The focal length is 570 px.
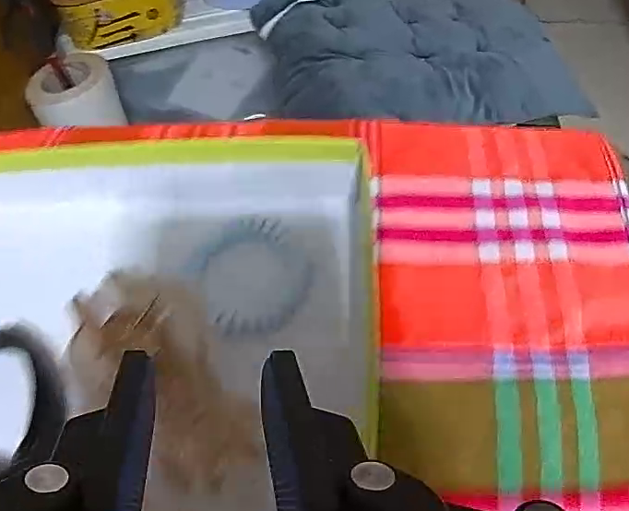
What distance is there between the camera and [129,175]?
0.24 meters

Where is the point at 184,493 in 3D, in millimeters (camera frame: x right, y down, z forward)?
(-40, 79, 172)

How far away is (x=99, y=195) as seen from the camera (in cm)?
25.0

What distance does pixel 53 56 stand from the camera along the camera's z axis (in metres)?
0.77

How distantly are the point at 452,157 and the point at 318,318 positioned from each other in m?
0.10

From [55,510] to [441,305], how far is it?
0.573ft

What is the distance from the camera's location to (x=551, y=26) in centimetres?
123.4

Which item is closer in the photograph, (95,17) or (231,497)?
(231,497)

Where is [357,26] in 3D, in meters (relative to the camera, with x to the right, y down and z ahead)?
(0.064, -0.296, 0.700)

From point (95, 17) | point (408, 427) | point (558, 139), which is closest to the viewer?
point (408, 427)

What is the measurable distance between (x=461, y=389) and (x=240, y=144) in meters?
0.13

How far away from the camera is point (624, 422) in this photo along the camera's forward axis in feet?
0.61

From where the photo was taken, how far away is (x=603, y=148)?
0.26 meters

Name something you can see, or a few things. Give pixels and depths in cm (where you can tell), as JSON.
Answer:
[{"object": "grey cushion", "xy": [411, 43], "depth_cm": 66.7}, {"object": "blue coil tie", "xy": [255, 274]}]

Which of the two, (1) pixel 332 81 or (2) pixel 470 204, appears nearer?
(2) pixel 470 204

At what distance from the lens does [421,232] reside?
0.790ft

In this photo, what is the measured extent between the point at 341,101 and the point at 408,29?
17.3 centimetres

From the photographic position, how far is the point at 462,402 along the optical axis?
195mm
